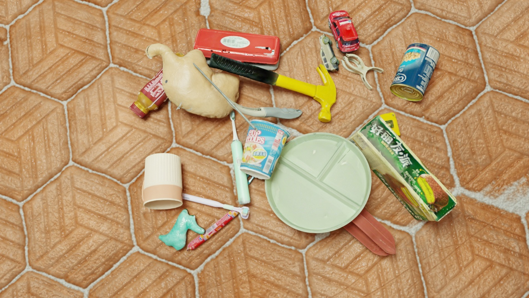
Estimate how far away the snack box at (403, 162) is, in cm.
81.4
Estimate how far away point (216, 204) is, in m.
0.845
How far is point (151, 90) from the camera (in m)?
0.858
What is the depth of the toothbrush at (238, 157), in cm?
86.8
